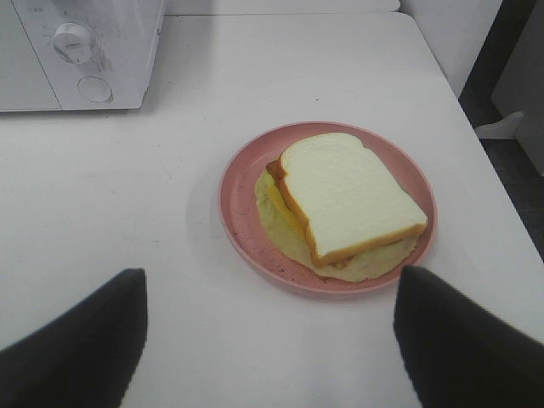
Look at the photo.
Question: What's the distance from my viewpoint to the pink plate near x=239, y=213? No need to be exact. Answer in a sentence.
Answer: The scene depth at the pink plate near x=239, y=213 is 424 mm.

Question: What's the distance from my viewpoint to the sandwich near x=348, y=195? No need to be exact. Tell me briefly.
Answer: The scene depth at the sandwich near x=348, y=195 is 385 mm.

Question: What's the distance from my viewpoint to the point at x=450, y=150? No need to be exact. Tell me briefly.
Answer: The scene depth at the point at x=450, y=150 is 495 mm.

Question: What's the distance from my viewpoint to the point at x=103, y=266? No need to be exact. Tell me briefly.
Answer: The scene depth at the point at x=103, y=266 is 394 mm.

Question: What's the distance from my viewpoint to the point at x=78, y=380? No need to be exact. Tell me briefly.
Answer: The scene depth at the point at x=78, y=380 is 79 mm.

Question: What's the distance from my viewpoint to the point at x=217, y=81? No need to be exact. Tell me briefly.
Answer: The scene depth at the point at x=217, y=81 is 574 mm.

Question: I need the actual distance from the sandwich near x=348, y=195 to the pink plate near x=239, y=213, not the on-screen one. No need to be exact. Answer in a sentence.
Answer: The estimated distance from the pink plate near x=239, y=213 to the sandwich near x=348, y=195 is 111 mm.

